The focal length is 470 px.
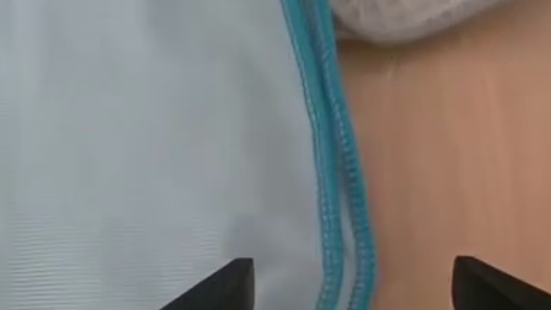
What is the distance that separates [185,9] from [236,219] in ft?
0.231

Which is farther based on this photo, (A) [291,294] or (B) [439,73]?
(B) [439,73]

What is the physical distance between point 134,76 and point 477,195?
0.383 feet

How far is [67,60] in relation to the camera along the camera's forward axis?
0.160 metres

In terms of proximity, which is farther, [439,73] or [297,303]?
[439,73]

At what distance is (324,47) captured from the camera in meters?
0.147

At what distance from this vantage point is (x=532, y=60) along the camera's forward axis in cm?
15.6

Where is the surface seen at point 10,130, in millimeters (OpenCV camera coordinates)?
(-84, -7, 157)

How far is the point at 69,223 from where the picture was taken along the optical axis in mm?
146

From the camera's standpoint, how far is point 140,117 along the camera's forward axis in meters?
0.152

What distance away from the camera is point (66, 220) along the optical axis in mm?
147

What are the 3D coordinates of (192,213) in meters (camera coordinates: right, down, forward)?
(-0.024, 0.017, 0.140)

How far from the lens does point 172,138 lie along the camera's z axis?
0.485 feet

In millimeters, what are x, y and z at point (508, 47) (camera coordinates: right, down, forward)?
(79, -37, 158)

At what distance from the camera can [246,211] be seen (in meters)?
0.139

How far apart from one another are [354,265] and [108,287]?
0.074m

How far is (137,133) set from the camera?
151 millimetres

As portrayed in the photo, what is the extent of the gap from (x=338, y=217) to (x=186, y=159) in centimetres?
4.9

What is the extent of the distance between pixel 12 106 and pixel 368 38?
11.5cm

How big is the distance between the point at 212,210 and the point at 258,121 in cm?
3.0
